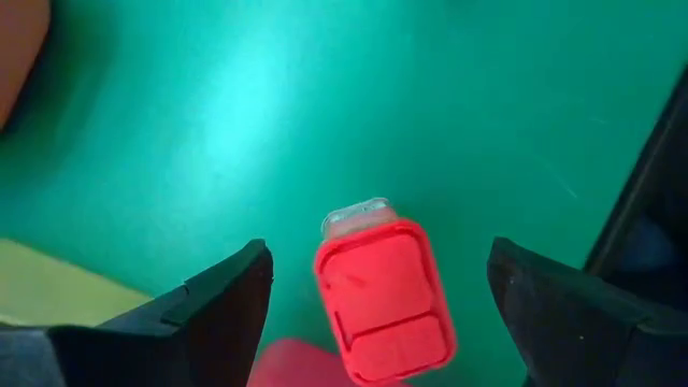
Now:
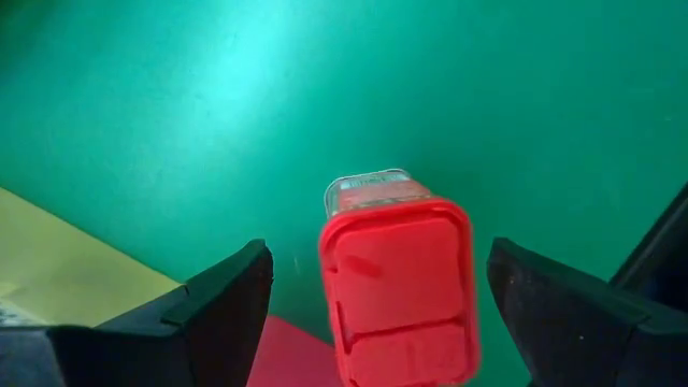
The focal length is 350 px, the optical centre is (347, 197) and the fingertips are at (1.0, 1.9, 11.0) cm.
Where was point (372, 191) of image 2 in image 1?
[353, 220]
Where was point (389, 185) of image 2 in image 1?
[367, 213]
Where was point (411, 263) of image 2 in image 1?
[386, 273]
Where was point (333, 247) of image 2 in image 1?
[325, 268]
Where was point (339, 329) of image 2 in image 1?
[339, 333]
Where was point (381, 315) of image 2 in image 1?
[371, 316]
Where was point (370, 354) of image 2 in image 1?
[366, 348]
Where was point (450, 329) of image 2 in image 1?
[427, 320]
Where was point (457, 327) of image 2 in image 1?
[432, 318]
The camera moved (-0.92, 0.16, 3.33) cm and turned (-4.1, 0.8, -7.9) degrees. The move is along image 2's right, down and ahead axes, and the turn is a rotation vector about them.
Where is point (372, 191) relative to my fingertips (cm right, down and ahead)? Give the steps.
Match in image 1: (353, 220)
Lens distortion: small
Corrected for the turn = (353, 220) rotated by (4.1, -0.8, 7.9) degrees = (347, 195)
Disparity in x = 347 − 372 = -25 px
Pixels from centre = 347 − 347 = 0 px
Depth = (focal length × move right − pixels from centre × move ahead) ÷ disparity = (350 × (-0.92) − 0 × 3.33) ÷ (-25) = (-322 − 0) ÷ (-25) = -322 ÷ (-25) = 12.9 cm
Right of the camera = (x − centre x) × depth ÷ focal length = (372 − 347) × 12.9 ÷ 350 = 0.9 cm
Down from the camera = (y − centre y) × depth ÷ focal length = (191 − 197) × 12.9 ÷ 350 = -0.2 cm
From the fingertips = (right, down, depth) − fingertips = (0.9, -0.2, 12.9) − (1.0, 1.9, 11.0) = (-0.1, -2.1, 1.9) cm
Between the fingers? no
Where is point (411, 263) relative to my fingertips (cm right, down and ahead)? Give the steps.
Match in image 1: (386, 273)
Lens distortion: small
Corrected for the turn = (386, 273) rotated by (4.1, -0.8, 7.9) degrees = (372, 251)
Disparity in x = 372 − 411 = -39 px
Pixels from centre = 372 − 347 = 25 px
Depth = (focal length × move right − pixels from centre × move ahead) ÷ disparity = (350 × (-0.92) − 25 × 3.33) ÷ (-39) = (-322 − 83.25) ÷ (-39) = -405.25 ÷ (-39) = 10.4 cm
Right of the camera = (x − centre x) × depth ÷ focal length = (411 − 347) × 10.4 ÷ 350 = 1.9 cm
Down from the camera = (y − centre y) × depth ÷ focal length = (263 − 197) × 10.4 ÷ 350 = 2.0 cm
From the fingertips = (right, down, depth) − fingertips = (1.9, 2.0, 10.4) − (1.0, 1.9, 11.0) = (0.9, 0.1, -0.6) cm
Between the fingers? yes
